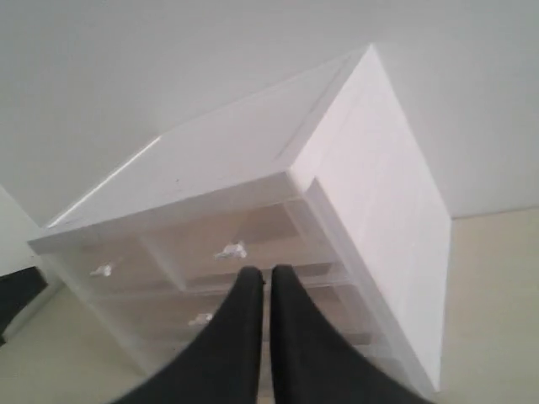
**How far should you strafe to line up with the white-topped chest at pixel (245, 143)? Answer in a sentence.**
The left/right displacement of the white-topped chest at pixel (245, 143) relative to the tool tip is 1.6 centimetres left.

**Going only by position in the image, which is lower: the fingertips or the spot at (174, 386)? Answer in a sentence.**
In the image, the spot at (174, 386) appears lower than the fingertips.

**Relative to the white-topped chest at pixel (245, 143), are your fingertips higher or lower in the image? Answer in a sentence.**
In the image, the fingertips appear lower than the white-topped chest at pixel (245, 143).

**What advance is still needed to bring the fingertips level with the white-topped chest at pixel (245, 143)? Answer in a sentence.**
The remaining forward travel before the fingers are even with the white-topped chest at pixel (245, 143) is 23.2 centimetres.

